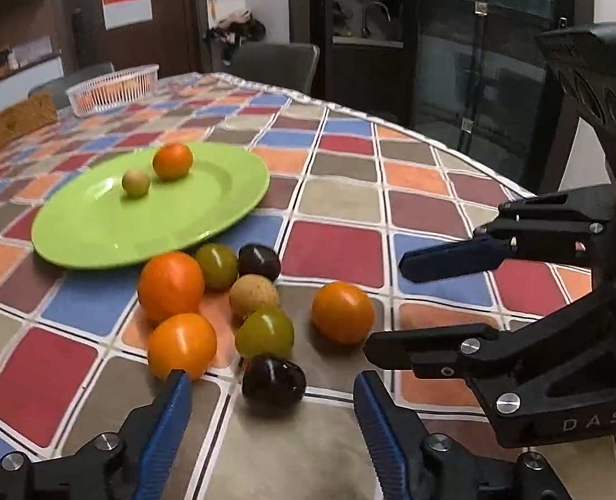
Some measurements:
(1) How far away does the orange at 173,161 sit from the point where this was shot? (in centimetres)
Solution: 30.1 centimetres
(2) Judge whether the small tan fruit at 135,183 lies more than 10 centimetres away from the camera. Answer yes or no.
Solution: yes
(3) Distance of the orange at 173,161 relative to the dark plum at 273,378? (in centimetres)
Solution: 24.7 centimetres
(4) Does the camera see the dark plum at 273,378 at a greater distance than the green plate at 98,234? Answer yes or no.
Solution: no
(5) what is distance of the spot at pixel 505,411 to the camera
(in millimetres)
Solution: 75 millimetres
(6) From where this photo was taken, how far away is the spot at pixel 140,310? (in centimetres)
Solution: 18.5 centimetres
